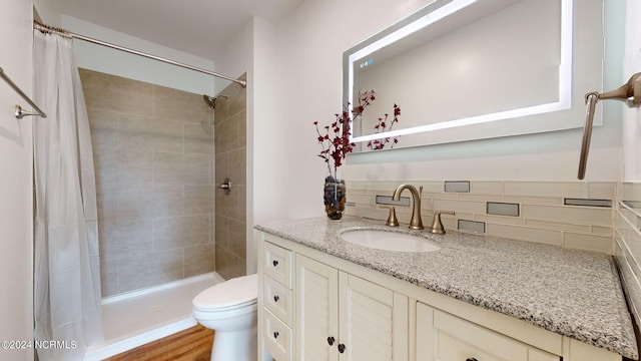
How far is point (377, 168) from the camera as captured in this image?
127 cm

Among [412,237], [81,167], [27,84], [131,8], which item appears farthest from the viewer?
[131,8]

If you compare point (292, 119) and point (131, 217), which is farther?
point (131, 217)

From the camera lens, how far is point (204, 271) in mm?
2611

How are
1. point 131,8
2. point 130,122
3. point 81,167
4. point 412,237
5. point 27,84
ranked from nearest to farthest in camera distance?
point 412,237 < point 27,84 < point 81,167 < point 131,8 < point 130,122

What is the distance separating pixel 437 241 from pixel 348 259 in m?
0.37

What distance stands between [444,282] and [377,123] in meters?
0.95

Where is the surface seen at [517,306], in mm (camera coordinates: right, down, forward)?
(320, 204, 386)

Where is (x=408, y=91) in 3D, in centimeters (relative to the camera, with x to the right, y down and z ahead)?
(42, -43, 115)

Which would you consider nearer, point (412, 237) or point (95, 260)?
point (412, 237)

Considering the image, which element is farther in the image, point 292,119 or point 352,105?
point 292,119

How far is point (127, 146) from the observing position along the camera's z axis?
2207 millimetres

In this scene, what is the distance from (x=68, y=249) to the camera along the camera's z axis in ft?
4.56

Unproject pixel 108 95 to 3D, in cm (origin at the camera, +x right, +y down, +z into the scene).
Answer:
(-188, -75, 211)

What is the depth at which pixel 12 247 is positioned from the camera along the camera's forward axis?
0.98 meters

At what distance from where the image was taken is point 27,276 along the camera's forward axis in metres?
1.15

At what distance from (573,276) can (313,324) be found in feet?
2.28

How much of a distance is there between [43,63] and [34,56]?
5cm

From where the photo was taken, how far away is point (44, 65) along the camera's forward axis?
134 centimetres

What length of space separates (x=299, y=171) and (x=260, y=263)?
2.59 feet

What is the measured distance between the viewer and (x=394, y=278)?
0.58 metres

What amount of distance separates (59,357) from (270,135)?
1.86 metres

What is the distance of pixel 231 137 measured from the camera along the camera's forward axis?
90.4 inches
